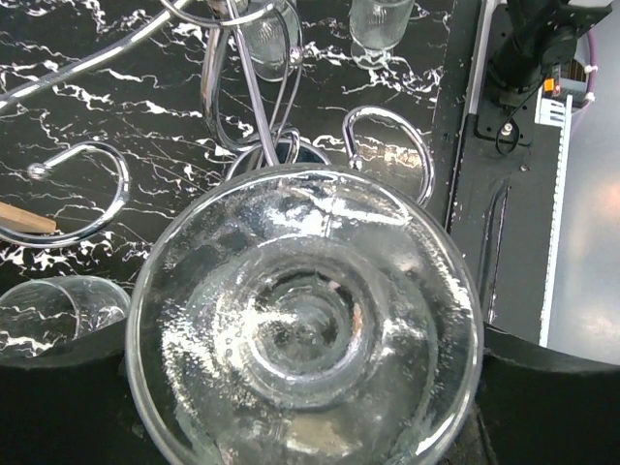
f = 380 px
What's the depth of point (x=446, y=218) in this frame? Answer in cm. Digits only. 46.7
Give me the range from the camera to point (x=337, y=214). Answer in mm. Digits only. 69
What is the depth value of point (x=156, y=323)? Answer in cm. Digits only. 6.1
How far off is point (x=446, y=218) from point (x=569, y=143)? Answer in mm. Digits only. 187
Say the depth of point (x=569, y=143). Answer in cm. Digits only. 47.5
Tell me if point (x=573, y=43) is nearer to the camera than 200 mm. No
